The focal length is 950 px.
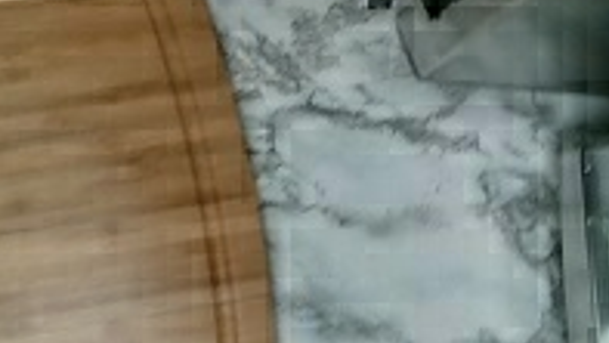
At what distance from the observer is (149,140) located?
42.1cm

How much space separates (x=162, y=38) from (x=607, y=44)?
0.19 metres

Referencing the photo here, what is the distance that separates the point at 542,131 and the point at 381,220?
0.294 feet

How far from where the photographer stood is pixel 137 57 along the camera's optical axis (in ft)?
1.39

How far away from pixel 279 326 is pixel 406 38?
0.14 m

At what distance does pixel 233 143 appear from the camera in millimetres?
426

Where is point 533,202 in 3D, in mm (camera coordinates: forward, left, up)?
(461, -108, -15)

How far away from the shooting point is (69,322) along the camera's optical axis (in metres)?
0.41

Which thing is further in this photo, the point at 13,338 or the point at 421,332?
the point at 421,332

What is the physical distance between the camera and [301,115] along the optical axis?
1.476 feet

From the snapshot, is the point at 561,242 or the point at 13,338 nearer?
the point at 13,338

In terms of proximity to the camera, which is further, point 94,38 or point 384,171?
point 384,171

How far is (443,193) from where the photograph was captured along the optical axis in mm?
455

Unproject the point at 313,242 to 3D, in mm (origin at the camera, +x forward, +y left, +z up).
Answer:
(444, -4, -33)

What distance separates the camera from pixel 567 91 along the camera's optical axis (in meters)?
0.46

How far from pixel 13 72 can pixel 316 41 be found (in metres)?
0.14

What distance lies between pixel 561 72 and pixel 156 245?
0.20 m

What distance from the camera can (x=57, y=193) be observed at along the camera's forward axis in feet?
1.35

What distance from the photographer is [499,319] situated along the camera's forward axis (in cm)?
45.4

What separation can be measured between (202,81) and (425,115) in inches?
4.27

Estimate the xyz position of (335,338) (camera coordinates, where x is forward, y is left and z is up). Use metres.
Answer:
(0.442, -0.014, -0.077)
